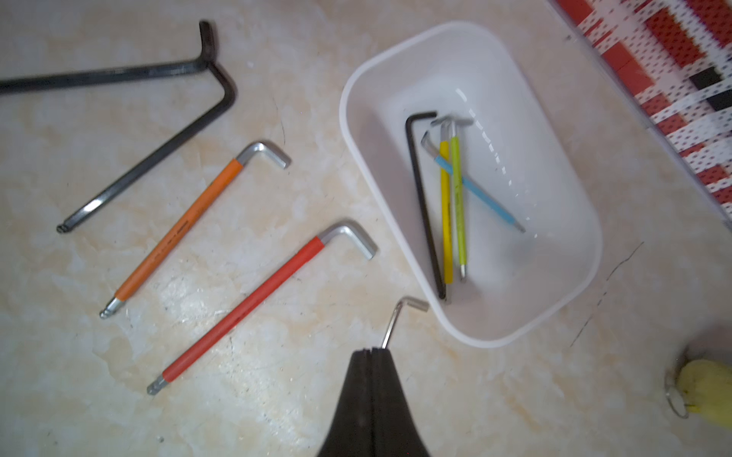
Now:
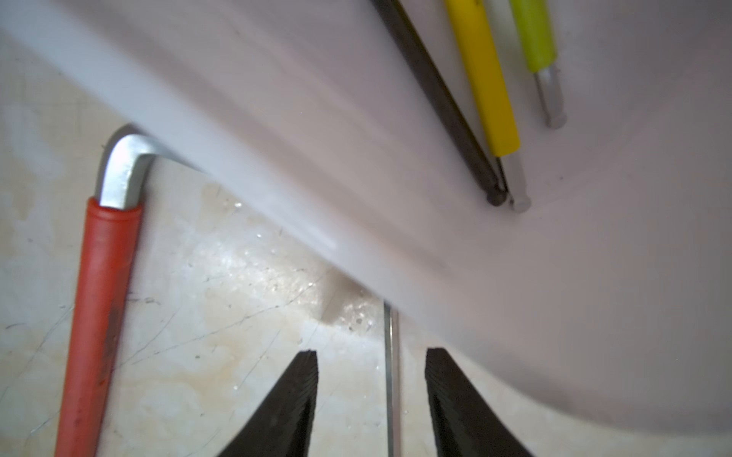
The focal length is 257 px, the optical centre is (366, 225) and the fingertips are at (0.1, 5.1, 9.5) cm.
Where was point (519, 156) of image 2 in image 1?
[451, 286]
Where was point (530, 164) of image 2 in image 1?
[454, 290]
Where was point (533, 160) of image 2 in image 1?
[456, 289]
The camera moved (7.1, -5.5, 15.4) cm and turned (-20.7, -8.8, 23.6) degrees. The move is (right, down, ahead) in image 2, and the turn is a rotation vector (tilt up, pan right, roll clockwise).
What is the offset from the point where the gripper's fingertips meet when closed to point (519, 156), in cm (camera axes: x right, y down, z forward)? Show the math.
In image 1: (451, 286)
Lens distortion: small, but non-square pixels can throw off triangulation
Depth ≈ 9.2 cm
Right of the camera ≈ 5.5 cm
Down from the camera ≈ -2.3 cm
Offset = (right, down, depth) − fingertips = (5.5, -2.3, 9.2) − (0.1, 5.1, 9.5) = (5.4, -7.4, -0.3) cm
Would the fingertips close on that exact spot? no
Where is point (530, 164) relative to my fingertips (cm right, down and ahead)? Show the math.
In image 1: (454, 290)
Lens distortion: small
With the camera's turn undone = (454, 290) rotated by (20.7, 8.8, -23.6) degrees = (501, 147)
Disparity in x = 501 − 530 = -29 px
Pixels from centre = 501 − 366 = 135 px
Depth = (focal length × move right − pixels from centre × move ahead) / disparity = (257 × 7.1 − 135 × 15.4) / (-29) = (1824.7 − 2079) / (-29) = -254.3 / (-29) = 8.8 cm
Right of the camera = (x − centre x) × depth / focal length = (530 − 366) × 8.8 / 257 = 5.6 cm
Down from the camera = (y − centre y) × depth / focal length = (164 − 225) × 8.8 / 257 = -2.1 cm
Offset = (right, down, depth) − fingertips = (5.6, -2.1, 8.8) − (0.1, 5.1, 9.5) = (5.5, -7.2, -0.7) cm
Would the fingertips close on that exact spot? no
